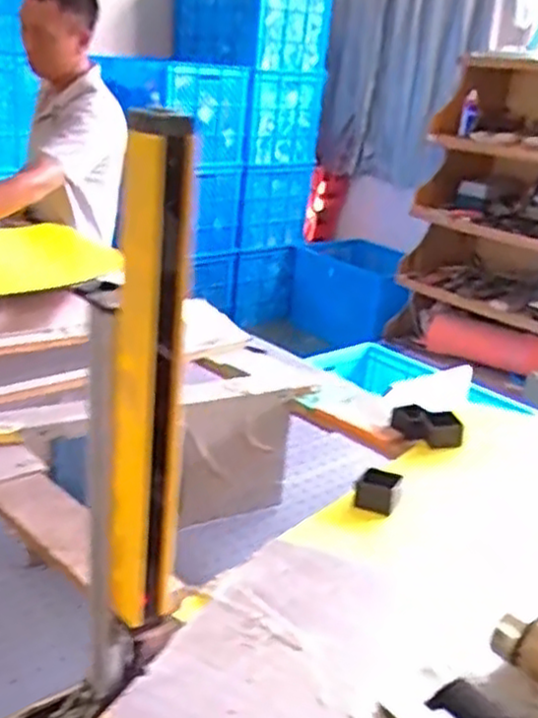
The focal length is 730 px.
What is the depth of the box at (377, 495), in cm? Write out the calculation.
Endpoints: (354, 485), (398, 497)
Actual size ≈ 5.3 cm
Apparent size = √((398 - 354)² + (497 - 485)²) = 46 px
Distance from the camera = focal length × actual size / apparent size = 730 × 5.3 / 46 = 84.1 cm
